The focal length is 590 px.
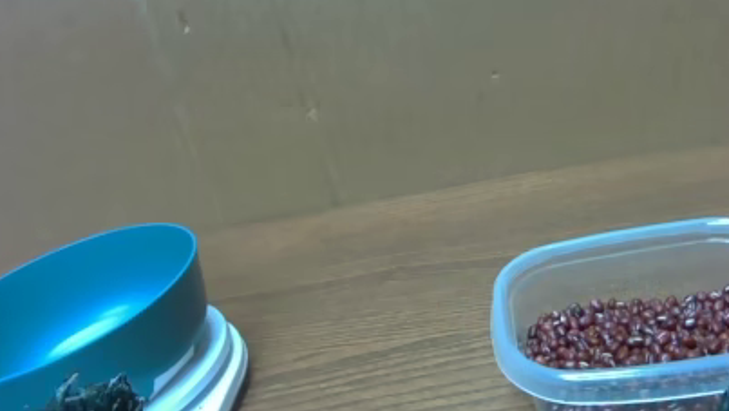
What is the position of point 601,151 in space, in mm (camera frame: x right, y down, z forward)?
(244, -56, 581)

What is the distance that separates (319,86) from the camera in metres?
0.60

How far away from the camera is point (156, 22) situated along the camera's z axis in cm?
60.5

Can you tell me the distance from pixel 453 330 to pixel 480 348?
31 mm

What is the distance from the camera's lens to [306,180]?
2.146ft

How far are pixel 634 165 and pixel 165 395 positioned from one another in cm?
45.9

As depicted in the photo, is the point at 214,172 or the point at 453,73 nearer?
the point at 453,73

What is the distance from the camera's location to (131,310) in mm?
462

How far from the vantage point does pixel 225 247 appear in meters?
0.65

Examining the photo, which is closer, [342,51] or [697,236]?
[697,236]

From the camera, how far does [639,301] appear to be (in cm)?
32.4

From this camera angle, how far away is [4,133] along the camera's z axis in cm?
69.3

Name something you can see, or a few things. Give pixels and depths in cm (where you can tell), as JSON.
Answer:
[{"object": "beans", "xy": [664, 326], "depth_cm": 30.1}, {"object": "clear plastic tub", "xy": [536, 373]}, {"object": "brown cardboard wall", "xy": [398, 22], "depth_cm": 56.1}]

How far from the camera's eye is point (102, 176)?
697mm

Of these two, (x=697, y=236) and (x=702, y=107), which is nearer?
(x=697, y=236)

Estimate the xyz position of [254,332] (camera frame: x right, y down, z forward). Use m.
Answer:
(-0.086, 0.101, 0.483)

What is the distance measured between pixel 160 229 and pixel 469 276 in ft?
0.77

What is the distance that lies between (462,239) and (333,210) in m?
0.18
